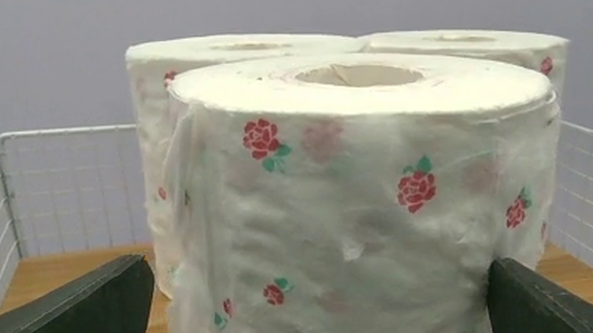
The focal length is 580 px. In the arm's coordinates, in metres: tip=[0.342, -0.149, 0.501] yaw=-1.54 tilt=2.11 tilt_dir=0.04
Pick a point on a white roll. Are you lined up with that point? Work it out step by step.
White roll: at (355, 187)
Where the gripper would land if lowered vertically: (312, 273)
Offset right in the image ≈ 0.009 m
Offset up in the image ≈ -0.017 m, after correcting for the viewing angle (in raw pixels, the point is above the landing spot)
Image right, in the arm's axes = (cos(yaw), sin(yaw)) = (cos(-1.54), sin(-1.54)) = (0.031, -1.000)
Image up, in the arm's axes = (-sin(yaw), cos(yaw)) = (1.000, 0.031)
Move = offset right × image right + offset up × image up = 0.009 × (0.031, -1.000) + (-0.017) × (1.000, 0.031) = (-0.017, -0.010) m
New position = tip + move = (0.342, -0.149) + (-0.017, -0.010) = (0.325, -0.159) m
Distance to move = √((-0.017)² + (-0.010)²) = 0.01972 m
Lined up (within 0.02 m)? 0.01972 < 0.02, so yes
